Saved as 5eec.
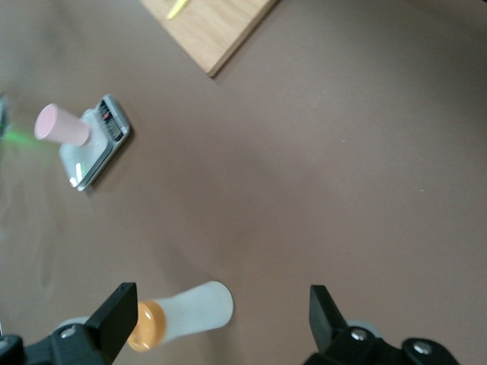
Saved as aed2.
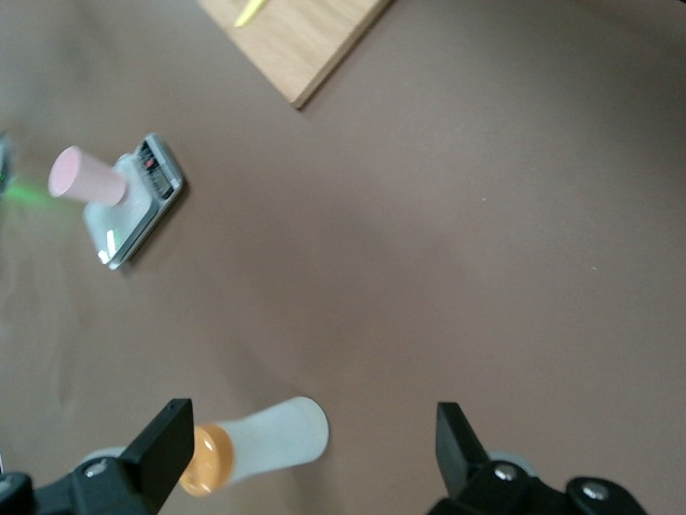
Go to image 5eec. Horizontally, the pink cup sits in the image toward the left.
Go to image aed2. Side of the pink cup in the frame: left.
